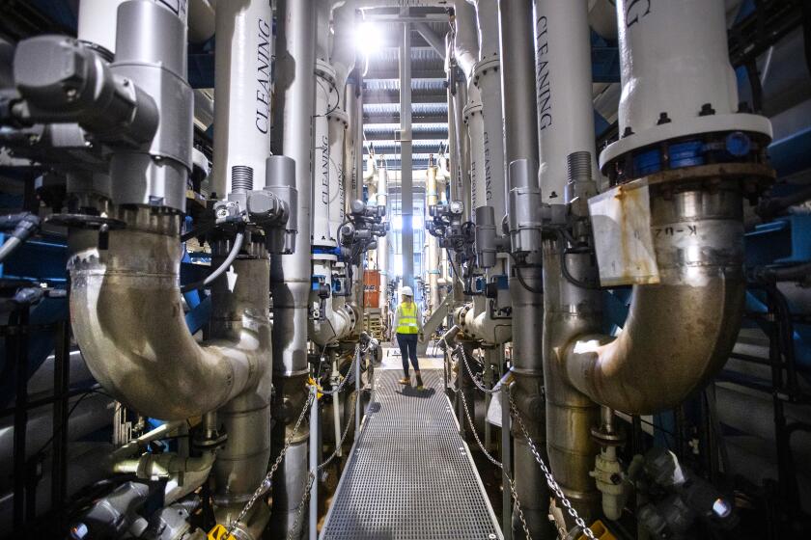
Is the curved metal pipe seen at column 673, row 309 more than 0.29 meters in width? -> Yes
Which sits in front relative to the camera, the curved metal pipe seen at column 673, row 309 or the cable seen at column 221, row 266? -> curved metal pipe
